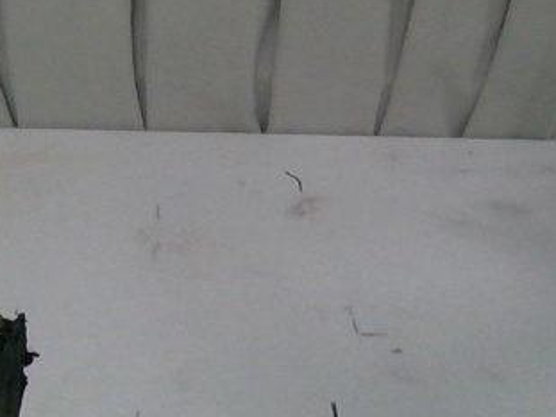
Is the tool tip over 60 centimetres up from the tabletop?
No.
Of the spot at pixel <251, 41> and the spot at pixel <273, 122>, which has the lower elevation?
spot at pixel <273, 122>
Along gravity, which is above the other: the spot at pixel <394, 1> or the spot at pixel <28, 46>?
spot at pixel <394, 1>
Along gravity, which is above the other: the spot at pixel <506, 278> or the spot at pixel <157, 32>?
spot at pixel <157, 32>
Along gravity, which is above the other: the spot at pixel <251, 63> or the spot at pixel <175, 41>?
spot at pixel <175, 41>
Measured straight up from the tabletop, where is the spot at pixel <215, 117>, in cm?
2.0
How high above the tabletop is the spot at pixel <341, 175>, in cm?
0.0
